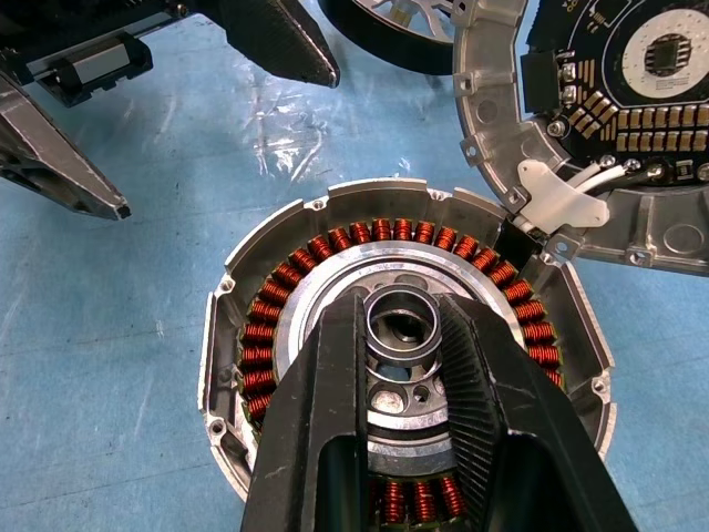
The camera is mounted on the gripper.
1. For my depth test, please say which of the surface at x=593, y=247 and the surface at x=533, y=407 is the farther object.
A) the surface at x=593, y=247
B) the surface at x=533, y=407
A) the surface at x=593, y=247
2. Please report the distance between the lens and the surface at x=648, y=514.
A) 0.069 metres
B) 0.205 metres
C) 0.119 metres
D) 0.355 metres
C) 0.119 metres
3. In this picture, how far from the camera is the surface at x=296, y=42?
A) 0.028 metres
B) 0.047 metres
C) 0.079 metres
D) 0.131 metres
D) 0.131 metres
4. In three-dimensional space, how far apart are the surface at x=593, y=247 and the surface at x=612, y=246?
0.004 metres
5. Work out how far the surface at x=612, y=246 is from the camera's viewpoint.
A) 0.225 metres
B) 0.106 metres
B) 0.106 metres
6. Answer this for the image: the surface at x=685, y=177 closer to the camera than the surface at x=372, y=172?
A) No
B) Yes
B) Yes
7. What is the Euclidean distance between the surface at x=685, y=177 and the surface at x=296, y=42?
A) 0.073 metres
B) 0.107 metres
B) 0.107 metres
